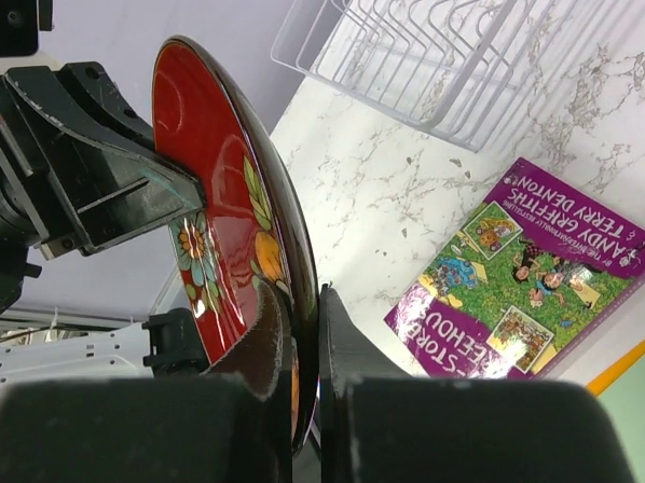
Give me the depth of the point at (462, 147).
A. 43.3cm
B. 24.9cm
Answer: A
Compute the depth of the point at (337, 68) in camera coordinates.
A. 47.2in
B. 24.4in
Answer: B
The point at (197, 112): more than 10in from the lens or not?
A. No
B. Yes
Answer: A
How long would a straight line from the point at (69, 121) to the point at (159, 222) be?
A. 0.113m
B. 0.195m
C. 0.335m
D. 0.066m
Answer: D
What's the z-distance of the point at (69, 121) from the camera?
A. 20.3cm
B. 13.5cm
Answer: A
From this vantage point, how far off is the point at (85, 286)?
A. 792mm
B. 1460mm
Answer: A
